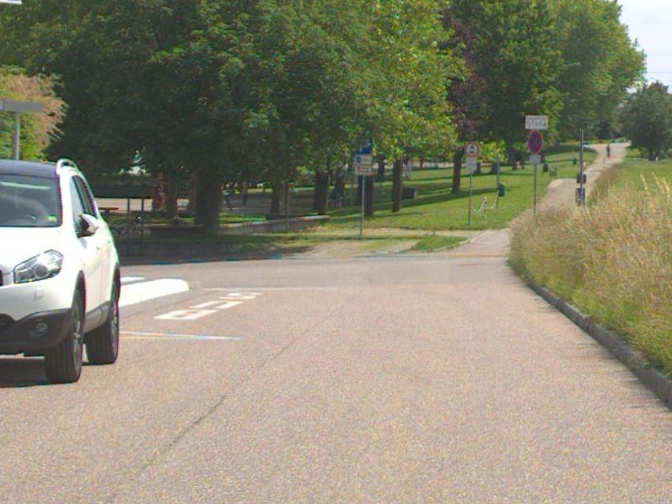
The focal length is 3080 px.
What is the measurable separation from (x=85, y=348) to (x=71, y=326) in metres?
0.31

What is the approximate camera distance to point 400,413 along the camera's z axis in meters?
19.3

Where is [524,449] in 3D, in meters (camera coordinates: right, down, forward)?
(1.04, 1.07, 16.90)

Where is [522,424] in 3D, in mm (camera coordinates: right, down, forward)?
(1125, 1033, 18586)

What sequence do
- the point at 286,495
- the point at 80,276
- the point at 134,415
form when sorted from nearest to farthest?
the point at 286,495
the point at 134,415
the point at 80,276

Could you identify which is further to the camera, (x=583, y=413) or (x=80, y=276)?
(x=80, y=276)

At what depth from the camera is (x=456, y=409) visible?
778 inches

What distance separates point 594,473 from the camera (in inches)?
607

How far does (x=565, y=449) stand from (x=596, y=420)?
2.09 meters

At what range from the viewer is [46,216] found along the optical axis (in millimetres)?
22724

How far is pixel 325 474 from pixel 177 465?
0.84 m

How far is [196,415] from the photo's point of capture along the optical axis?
62.3ft

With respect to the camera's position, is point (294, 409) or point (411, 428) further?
point (294, 409)

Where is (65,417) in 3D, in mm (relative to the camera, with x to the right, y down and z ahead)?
(-1649, 1002, 18930)

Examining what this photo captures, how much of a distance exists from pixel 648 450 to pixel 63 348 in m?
6.54

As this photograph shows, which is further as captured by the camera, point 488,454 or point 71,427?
point 71,427

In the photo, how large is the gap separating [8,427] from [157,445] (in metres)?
1.50

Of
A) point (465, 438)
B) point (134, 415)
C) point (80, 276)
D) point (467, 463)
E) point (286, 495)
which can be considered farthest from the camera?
point (80, 276)

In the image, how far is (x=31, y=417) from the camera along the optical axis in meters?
18.7

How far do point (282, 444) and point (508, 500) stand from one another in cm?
297

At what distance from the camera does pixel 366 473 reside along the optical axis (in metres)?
15.3

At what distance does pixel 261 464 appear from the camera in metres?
15.8

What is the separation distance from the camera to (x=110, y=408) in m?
19.8
